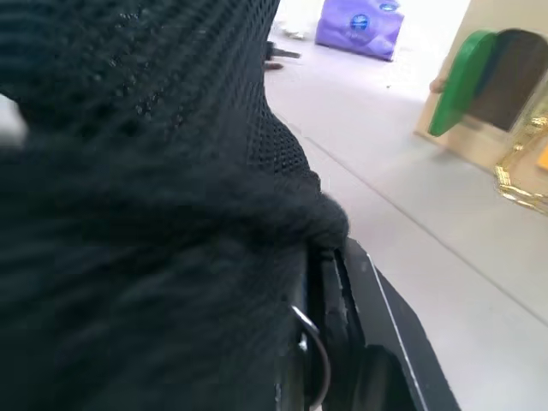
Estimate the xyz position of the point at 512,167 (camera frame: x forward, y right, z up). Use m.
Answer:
(0.234, 0.169, 0.027)

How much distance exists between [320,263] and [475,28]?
0.803 feet

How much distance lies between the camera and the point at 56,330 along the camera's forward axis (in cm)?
4.5

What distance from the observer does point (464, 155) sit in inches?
10.29

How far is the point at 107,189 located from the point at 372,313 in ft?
0.158

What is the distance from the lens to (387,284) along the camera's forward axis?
0.068 m

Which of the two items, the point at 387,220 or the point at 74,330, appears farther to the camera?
the point at 387,220

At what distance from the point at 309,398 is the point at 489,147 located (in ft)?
0.826

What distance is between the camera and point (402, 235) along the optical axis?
0.194m

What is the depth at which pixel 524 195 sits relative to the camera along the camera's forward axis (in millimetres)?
230

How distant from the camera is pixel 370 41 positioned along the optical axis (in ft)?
1.438

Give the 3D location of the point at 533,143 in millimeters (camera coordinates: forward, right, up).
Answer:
(220, 173, 42)

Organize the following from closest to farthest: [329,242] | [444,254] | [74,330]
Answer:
[74,330] < [329,242] < [444,254]

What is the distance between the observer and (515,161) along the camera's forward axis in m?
0.231

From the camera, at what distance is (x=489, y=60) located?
22.7 centimetres

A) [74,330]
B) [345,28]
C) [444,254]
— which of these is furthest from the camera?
[345,28]

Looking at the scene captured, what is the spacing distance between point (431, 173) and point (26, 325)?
0.256 metres

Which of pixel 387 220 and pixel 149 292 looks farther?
pixel 387 220

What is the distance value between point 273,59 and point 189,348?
15.39 inches

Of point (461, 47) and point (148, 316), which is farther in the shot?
point (461, 47)

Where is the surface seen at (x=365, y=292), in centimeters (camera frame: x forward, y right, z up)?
(6.4, 1.8, -1.6)

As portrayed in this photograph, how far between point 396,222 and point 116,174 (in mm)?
183

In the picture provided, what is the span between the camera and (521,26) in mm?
209
